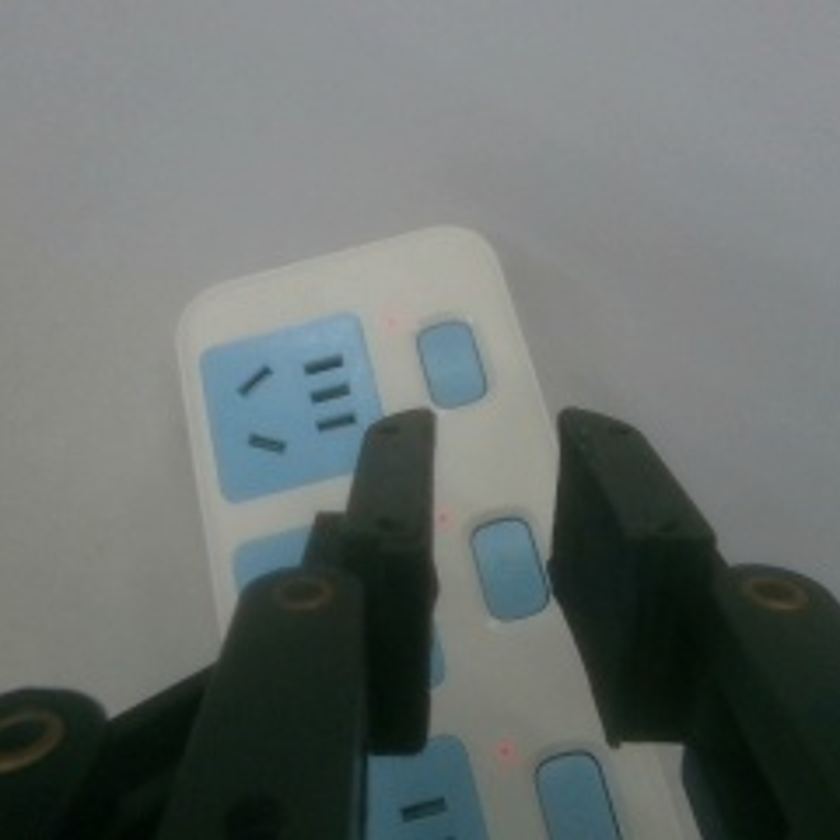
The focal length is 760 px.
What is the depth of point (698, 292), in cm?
18.6
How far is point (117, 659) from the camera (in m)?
0.169
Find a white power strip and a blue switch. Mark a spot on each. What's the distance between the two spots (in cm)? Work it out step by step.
White power strip: at (365, 334), depth: about 15.7 cm
Blue switch: at (449, 341), depth: about 15.6 cm
Difference in the image plane: about 1.7 cm
Depth difference = 15.7 - 15.6 = 0.1 cm
Distance = sqrt(difference in the image plane^2 + depth difference^2) = sqrt(1.7^2 + 0.1^2) = 1.7 cm
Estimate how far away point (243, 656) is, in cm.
6.2
